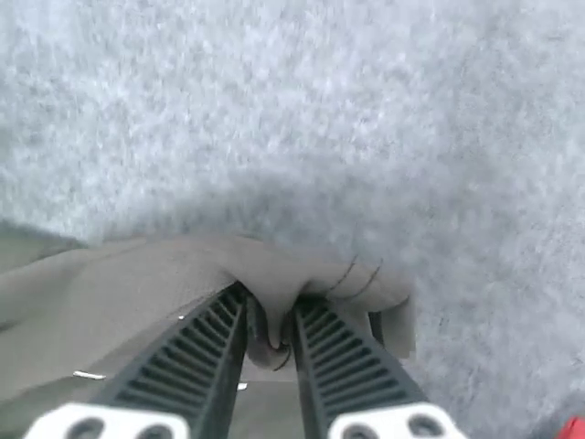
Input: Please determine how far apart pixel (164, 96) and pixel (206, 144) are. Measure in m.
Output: ~0.031 m
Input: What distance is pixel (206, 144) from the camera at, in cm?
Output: ~20.8 cm
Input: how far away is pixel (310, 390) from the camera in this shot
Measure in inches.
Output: ~3.0 in
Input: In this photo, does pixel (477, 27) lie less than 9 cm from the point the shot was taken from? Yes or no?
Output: No
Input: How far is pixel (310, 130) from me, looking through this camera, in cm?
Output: ~21.5 cm
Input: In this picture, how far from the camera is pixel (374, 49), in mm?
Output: ~220 mm
